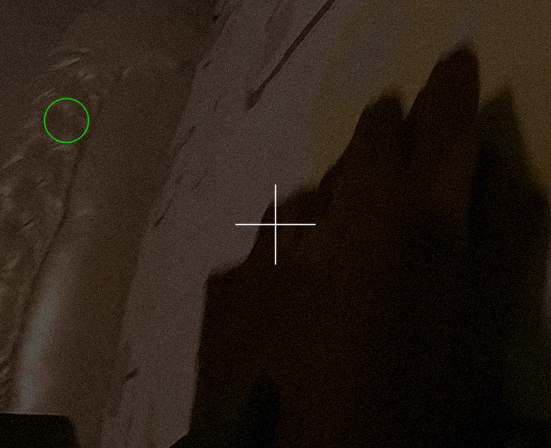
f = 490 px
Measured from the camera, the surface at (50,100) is 1.59 m away.
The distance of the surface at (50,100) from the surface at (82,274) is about 0.69 m.
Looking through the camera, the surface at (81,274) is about 1.30 m away.
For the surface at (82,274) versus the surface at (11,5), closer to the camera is the surface at (82,274).
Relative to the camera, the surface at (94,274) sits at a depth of 1.31 m.
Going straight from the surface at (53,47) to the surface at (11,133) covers 0.45 m.
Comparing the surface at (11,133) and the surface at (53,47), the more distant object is the surface at (53,47).
